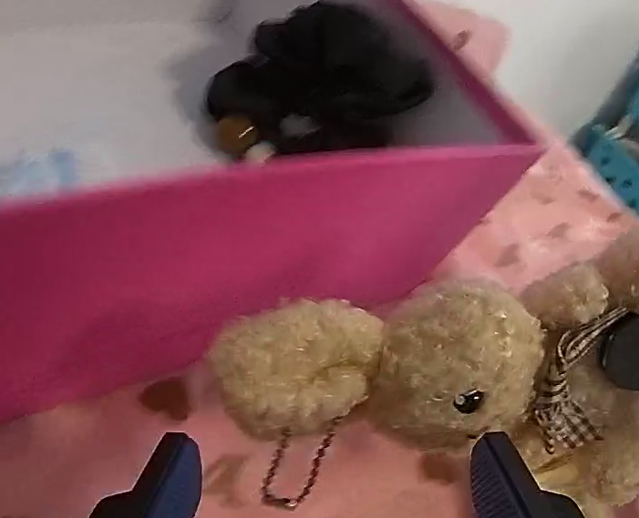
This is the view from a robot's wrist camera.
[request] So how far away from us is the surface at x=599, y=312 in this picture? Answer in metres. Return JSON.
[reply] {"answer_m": 0.116}
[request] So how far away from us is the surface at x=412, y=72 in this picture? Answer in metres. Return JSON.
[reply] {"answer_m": 0.244}
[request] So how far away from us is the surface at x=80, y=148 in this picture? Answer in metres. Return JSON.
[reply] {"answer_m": 0.234}
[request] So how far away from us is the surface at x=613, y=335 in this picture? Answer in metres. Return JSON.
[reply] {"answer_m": 0.117}
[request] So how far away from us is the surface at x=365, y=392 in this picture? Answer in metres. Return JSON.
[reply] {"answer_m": 0.117}
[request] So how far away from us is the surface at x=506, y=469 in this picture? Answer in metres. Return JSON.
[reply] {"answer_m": 0.095}
